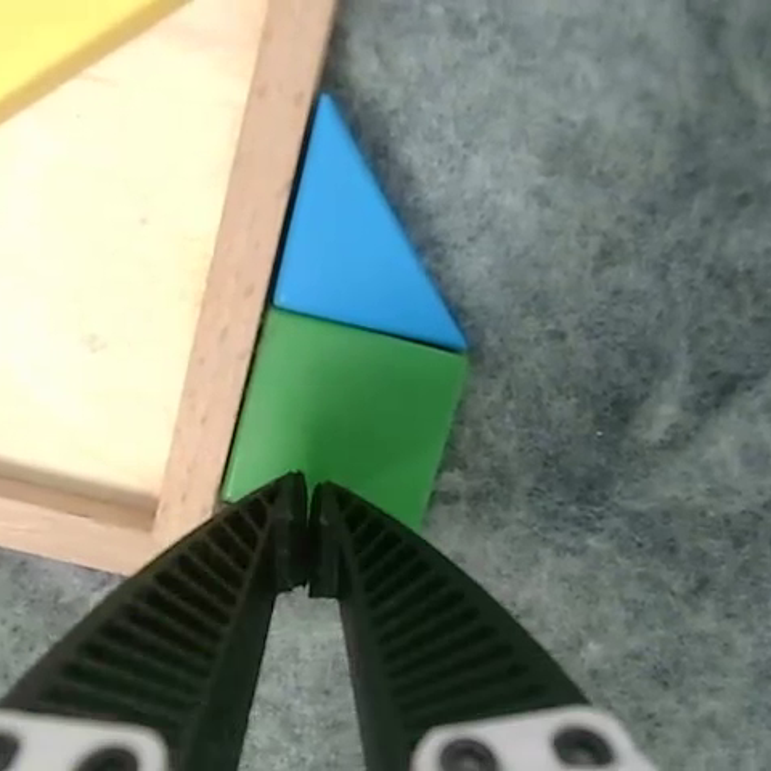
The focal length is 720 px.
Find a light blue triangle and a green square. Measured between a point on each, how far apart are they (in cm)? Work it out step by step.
Light blue triangle: pixel (352, 241), depth ≈ 12.0 cm
Green square: pixel (349, 415), depth ≈ 12.5 cm
Difference across the image ≈ 2.9 cm
Depth difference = 12.5 - 12.0 = 0.5 cm
Distance = √(difference across the image² + depth difference²) = √(2.9² + 0.5²) = 2.9 cm
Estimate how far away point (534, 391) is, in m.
0.14
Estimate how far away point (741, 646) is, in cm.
14.5
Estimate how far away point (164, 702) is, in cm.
7.9
